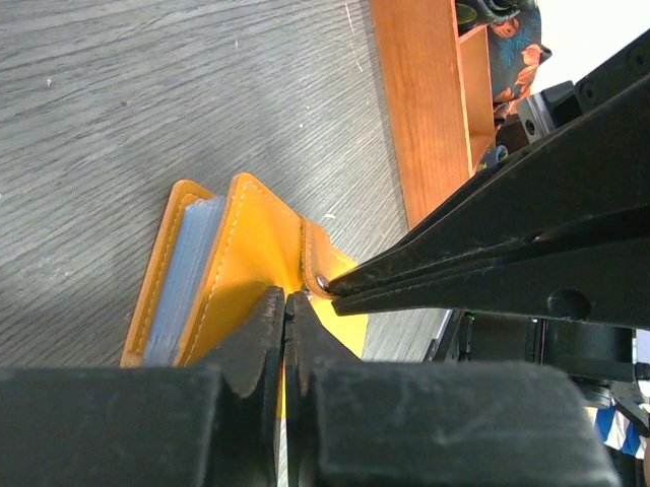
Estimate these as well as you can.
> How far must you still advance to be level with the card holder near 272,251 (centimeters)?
0.8 centimeters
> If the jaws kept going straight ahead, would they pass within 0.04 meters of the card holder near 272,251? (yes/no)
yes
